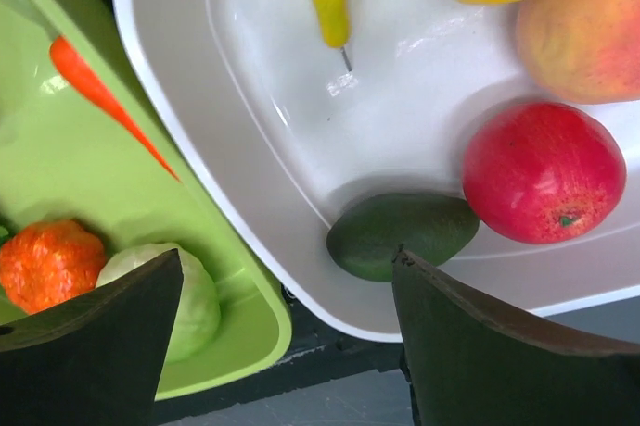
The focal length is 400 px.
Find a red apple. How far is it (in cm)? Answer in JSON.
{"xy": [545, 166], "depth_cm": 19.6}
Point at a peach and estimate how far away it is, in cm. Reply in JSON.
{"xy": [600, 30], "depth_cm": 16.2}
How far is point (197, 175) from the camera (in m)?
0.21
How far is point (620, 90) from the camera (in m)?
0.17
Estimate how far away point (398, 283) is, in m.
0.14
